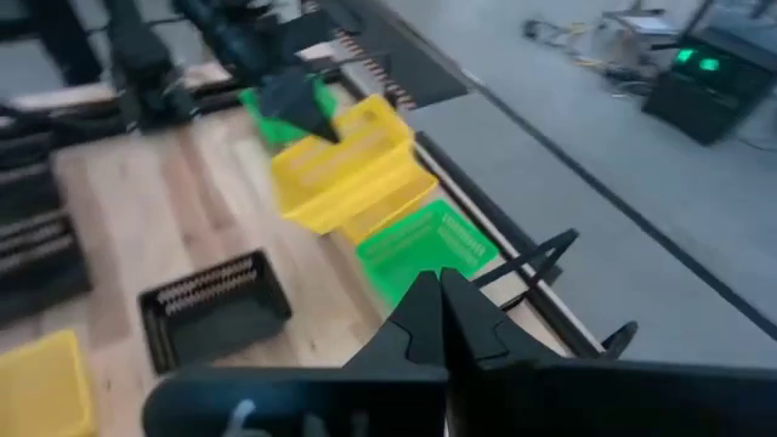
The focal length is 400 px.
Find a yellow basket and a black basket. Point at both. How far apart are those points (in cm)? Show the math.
Yellow basket: at (44, 386), depth ≈ 43.0 cm
Black basket: at (220, 310), depth ≈ 51.7 cm
Offset across the image ≈ 16.9 cm
Depth offset = 51.7 - 43.0 = 8.7 cm
Distance = √(offset across the image² + depth offset²) = √(16.9² + 8.7²) = 19.0 cm
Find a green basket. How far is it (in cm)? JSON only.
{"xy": [432, 242], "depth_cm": 57.4}
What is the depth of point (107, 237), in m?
0.568
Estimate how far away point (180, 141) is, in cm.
71.0
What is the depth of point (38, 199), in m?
0.581
